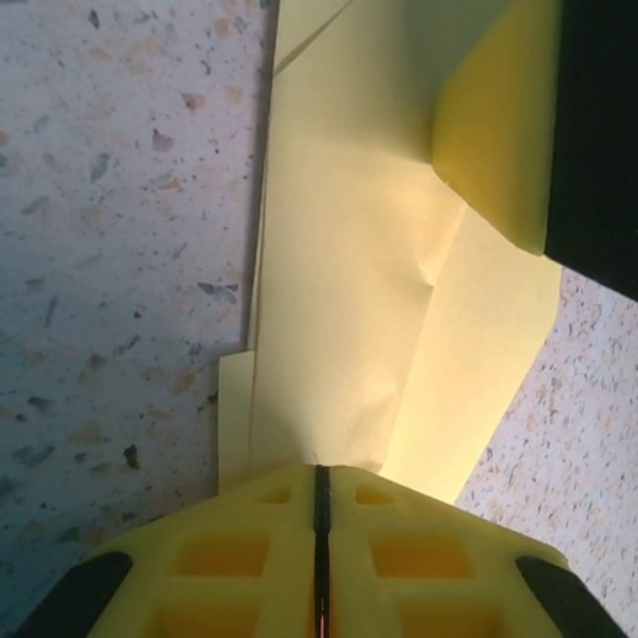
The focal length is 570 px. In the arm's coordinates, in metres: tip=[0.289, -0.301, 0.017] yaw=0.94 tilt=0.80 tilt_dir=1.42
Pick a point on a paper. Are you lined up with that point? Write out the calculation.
Paper: at (404, 318)
Spot straight below the gripper: (295, 481)
Gap right in the image ≈ 0.026 m
Gap up in the image ≈ 0.026 m
Image right, in the arm's axes = (cos(yaw), sin(yaw)) = (cos(0.94), sin(0.94)) = (0.590, 0.808)
Image up, in the arm's axes = (-sin(yaw), cos(yaw)) = (-0.808, 0.590)
Move = gap right * image right + gap up * image up = 0.026 * (0.590, 0.808) + 0.026 * (-0.808, 0.590) = (-0.006, 0.036) m
Target = tip + move = (0.289, -0.301) + (-0.006, 0.036) = (0.283, -0.265) m
Length of the move = sqrt((-0.006)^2 + 0.036^2) = 0.036 m
Lined up (within 0.02 m)? 0.036 >= 0.02, so no
